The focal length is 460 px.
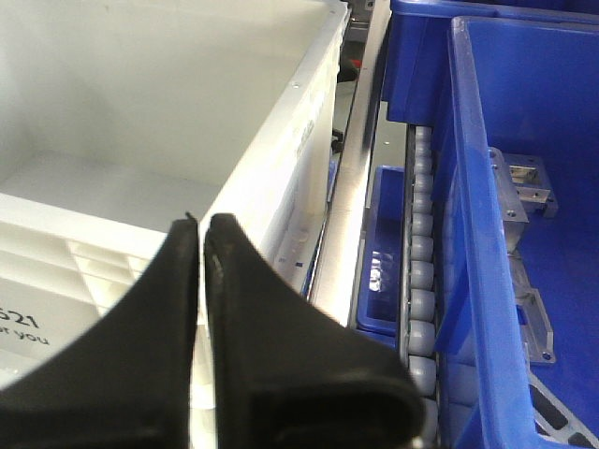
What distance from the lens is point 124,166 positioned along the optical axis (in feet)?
1.760

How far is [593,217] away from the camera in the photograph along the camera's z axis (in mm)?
479

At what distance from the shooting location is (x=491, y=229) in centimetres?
24.5

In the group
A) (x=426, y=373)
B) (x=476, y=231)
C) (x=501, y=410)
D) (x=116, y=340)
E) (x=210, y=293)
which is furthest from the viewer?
(x=426, y=373)

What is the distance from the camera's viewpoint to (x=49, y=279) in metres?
0.236

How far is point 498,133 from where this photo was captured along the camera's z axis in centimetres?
54.1

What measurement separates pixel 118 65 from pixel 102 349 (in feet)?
1.469

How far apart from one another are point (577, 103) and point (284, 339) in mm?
542

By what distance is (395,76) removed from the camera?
22.27 inches

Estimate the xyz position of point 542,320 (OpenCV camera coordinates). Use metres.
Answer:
(0.193, 0.089, 0.371)

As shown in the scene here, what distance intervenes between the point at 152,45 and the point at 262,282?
405 millimetres

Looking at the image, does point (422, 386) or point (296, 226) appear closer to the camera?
point (422, 386)

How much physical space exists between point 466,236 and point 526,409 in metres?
0.097

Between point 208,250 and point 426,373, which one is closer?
point 208,250

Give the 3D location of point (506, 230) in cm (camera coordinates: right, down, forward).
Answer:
(19.7, 2.1, 44.1)

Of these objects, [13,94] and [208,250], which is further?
[13,94]

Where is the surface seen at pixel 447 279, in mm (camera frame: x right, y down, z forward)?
(127, 60, 396)

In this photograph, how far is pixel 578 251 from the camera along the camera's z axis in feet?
1.457

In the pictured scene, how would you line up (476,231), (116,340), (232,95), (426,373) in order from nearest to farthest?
(116,340) → (476,231) → (426,373) → (232,95)

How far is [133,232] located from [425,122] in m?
0.479

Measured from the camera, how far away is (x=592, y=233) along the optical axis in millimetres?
461

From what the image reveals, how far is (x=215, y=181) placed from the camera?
1.688ft

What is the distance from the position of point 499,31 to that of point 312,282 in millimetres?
311
